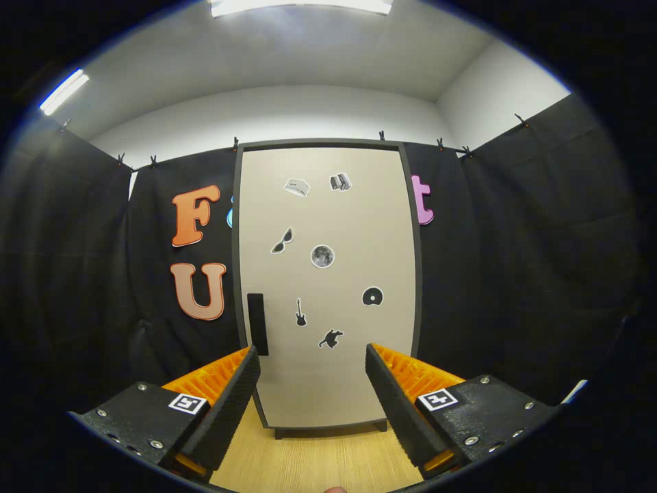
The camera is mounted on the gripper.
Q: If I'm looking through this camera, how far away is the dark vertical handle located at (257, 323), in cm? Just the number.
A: 36.4
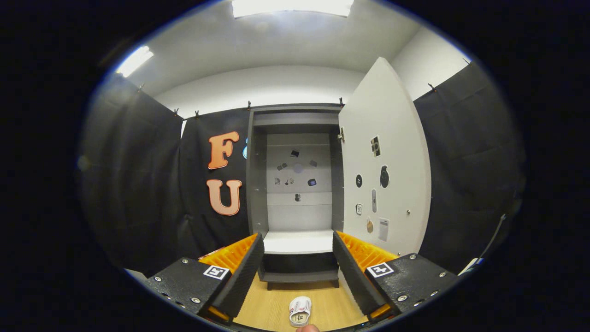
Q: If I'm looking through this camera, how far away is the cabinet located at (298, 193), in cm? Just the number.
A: 75.9
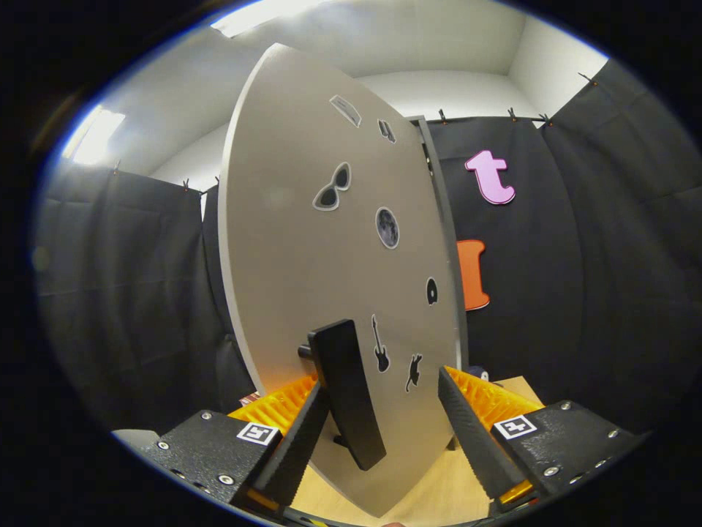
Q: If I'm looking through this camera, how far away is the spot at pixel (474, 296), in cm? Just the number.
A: 88.4
